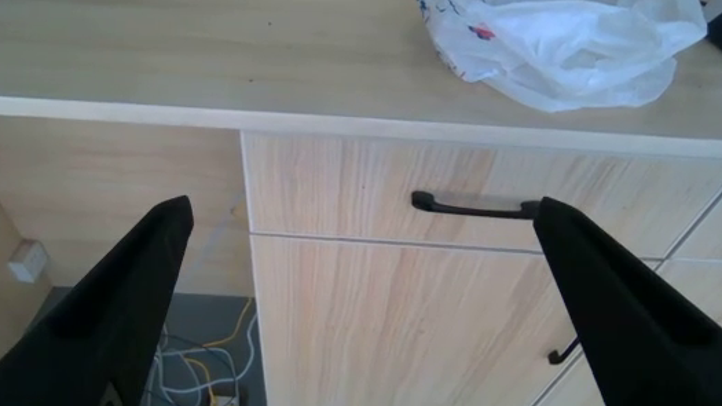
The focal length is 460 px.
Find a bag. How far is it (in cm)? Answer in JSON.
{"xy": [571, 39], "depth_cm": 35.3}
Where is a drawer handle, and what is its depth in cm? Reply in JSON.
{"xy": [424, 201], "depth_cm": 41.7}
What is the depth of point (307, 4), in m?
0.538
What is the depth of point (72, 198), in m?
1.077
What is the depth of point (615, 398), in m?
0.094
